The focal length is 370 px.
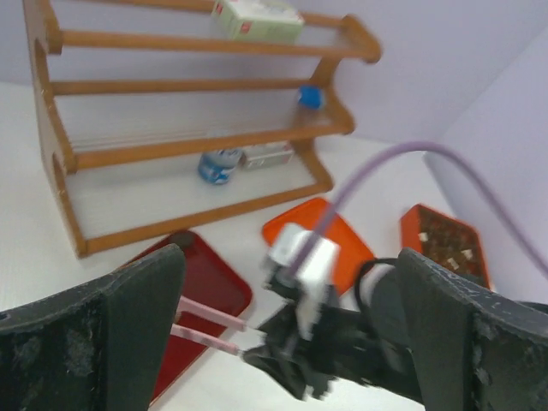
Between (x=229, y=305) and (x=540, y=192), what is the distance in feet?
2.390

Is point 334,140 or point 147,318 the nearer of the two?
point 147,318

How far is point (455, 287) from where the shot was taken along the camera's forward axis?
3.71 inches

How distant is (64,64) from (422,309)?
730mm

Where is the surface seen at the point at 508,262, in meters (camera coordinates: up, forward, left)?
(-0.138, 0.848, -0.569)

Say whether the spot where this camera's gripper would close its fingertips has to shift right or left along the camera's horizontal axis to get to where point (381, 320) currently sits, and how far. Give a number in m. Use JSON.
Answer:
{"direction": "right", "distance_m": 0.060}

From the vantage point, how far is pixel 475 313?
0.078 m

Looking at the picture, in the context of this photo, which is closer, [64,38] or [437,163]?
[64,38]

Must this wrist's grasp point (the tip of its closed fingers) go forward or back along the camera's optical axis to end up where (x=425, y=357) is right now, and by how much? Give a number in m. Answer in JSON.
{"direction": "back", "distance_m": 0.040}

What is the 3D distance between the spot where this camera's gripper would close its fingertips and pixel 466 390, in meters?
0.082

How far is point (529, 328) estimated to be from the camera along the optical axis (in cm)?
6.5

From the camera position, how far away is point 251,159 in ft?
2.357

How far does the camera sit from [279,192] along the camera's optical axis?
0.733 m

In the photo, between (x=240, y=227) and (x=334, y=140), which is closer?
(x=240, y=227)

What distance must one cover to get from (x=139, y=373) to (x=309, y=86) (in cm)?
67.9

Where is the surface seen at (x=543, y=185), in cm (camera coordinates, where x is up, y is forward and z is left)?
(4.6, 78.1, -60.8)

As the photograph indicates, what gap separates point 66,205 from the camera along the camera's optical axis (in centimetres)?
54.2

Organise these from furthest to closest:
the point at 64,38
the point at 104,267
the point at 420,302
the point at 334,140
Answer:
the point at 334,140 → the point at 104,267 → the point at 64,38 → the point at 420,302

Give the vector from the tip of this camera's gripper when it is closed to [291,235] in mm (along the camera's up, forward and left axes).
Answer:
(-5, 137, -8)

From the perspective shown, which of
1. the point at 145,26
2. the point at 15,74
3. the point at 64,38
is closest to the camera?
the point at 64,38

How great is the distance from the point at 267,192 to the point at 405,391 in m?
0.516

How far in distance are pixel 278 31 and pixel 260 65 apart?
227 mm

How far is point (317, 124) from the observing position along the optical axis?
68.1cm

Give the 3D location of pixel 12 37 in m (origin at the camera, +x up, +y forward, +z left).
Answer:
(0.265, 0.613, 0.410)

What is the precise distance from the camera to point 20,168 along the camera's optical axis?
590mm

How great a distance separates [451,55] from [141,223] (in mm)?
748

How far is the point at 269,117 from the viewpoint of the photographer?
64.6cm
